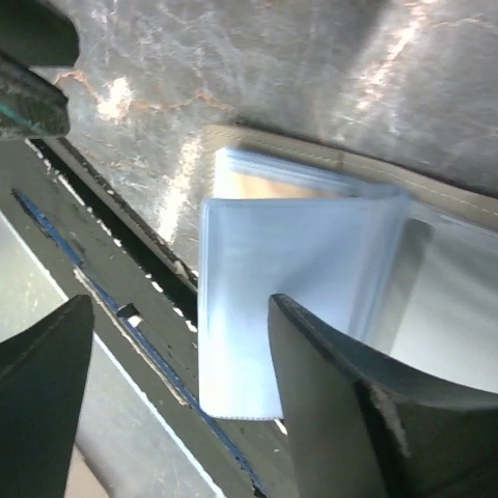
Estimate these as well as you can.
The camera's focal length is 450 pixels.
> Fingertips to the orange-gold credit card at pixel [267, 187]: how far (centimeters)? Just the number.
5.4
